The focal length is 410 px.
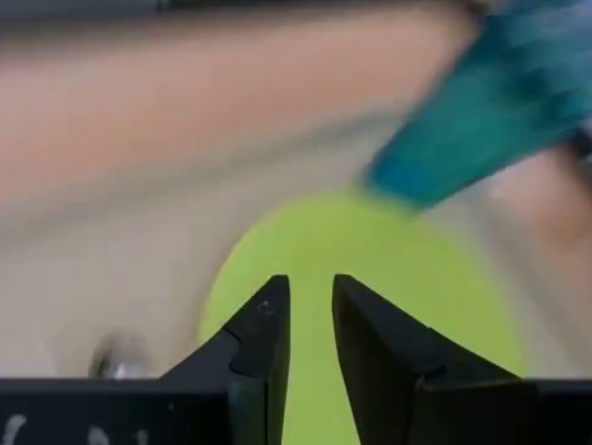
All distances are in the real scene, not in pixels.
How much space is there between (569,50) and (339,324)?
0.242m

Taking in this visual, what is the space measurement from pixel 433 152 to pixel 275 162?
0.395 ft

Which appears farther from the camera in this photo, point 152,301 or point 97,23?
point 97,23

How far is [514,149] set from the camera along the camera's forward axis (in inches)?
11.20

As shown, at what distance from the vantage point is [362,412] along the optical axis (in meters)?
0.082

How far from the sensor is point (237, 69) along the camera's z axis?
0.352 m

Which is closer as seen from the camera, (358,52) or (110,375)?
(110,375)

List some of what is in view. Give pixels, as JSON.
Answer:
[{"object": "plate", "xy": [373, 288]}]

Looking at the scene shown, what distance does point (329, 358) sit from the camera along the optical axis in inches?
10.63

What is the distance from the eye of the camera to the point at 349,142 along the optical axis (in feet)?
1.213

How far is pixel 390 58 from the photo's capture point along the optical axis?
0.441 m

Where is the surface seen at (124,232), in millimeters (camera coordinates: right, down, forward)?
(-109, 6, 254)

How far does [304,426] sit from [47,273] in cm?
17.3

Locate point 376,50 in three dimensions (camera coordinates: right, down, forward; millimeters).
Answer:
(83, -180, 438)

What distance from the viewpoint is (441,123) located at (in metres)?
0.300

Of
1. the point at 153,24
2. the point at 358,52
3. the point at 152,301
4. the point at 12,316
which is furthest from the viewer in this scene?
the point at 358,52

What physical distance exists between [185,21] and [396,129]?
0.705ft

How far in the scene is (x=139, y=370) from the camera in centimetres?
22.6
